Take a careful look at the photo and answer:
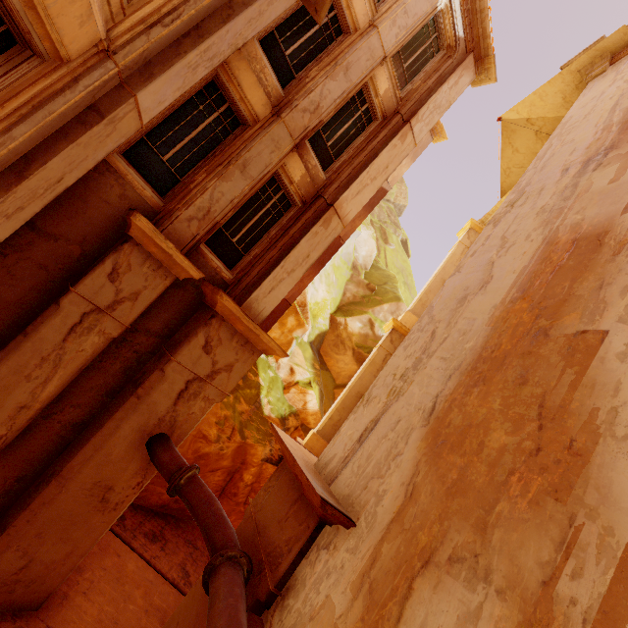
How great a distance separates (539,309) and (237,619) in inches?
228

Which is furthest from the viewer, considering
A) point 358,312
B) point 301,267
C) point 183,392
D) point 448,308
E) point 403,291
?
point 403,291

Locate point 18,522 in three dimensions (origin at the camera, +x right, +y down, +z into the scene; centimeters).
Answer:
(-565, 398, 600)

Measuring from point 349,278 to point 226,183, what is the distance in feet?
60.8

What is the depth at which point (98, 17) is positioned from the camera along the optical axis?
3.40 metres

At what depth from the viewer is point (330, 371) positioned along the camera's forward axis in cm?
2153

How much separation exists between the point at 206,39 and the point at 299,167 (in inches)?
148

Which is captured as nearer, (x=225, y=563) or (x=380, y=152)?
(x=225, y=563)

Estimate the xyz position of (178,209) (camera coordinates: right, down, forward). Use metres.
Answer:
(-2.81, -2.16, 6.48)

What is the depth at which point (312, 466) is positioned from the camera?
613 centimetres

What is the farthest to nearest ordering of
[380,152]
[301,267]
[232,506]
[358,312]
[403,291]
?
[403,291], [358,312], [232,506], [380,152], [301,267]

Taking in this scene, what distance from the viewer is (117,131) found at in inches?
179

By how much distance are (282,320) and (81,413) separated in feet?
37.1

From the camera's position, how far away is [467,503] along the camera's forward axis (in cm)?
344

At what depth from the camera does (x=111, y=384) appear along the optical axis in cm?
681

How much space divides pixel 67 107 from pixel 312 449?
12539mm

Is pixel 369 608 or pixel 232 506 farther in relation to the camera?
pixel 232 506

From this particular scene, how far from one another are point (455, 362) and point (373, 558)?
304cm

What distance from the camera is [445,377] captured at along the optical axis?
16.8 feet

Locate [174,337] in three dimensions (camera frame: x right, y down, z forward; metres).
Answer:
(-3.26, 0.54, 7.33)

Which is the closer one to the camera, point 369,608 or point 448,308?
point 369,608

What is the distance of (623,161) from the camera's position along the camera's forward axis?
218 inches

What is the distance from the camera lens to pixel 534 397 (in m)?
3.71
